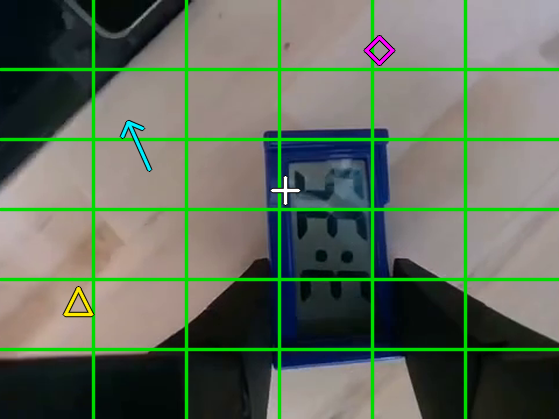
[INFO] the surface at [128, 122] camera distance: 12.4 cm
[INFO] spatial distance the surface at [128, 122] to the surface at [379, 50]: 8.2 cm
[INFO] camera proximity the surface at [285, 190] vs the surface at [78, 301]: the surface at [285, 190]
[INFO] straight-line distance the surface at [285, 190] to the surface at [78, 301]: 7.5 cm
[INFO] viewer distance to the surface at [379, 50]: 11.1 cm
